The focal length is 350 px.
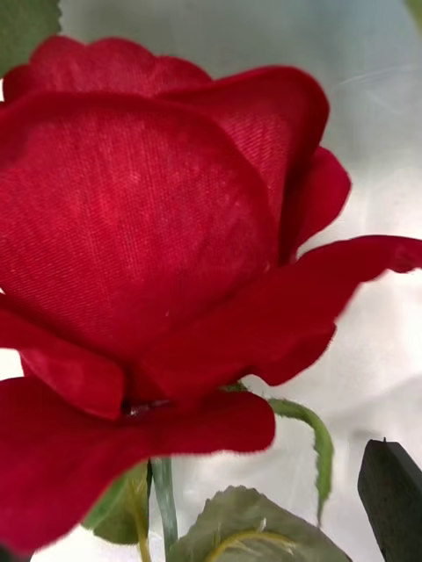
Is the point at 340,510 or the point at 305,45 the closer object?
the point at 305,45

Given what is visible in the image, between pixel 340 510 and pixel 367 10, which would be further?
pixel 340 510

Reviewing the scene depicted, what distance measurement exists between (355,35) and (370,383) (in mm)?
109

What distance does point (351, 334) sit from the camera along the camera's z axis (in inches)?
4.45

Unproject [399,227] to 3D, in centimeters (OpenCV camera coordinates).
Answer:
(6.1, -1.7, 10.9)

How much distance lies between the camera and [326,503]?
0.400 feet

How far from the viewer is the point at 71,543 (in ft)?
0.390

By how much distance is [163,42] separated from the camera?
100 mm

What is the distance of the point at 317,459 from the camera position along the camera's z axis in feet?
0.393

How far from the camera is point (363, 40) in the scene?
0.333 feet

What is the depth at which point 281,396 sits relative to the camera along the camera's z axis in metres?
0.116

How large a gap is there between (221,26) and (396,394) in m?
0.130

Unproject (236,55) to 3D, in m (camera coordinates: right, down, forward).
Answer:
(0.008, -0.067, 0.101)

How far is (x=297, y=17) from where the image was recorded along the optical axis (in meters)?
0.100

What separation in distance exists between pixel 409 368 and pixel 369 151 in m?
0.072

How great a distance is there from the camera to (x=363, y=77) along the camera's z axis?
103mm

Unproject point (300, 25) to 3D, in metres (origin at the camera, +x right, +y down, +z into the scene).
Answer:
(0.027, -0.076, 0.101)

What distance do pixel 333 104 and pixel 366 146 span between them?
16mm

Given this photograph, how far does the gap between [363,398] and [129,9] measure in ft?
0.465
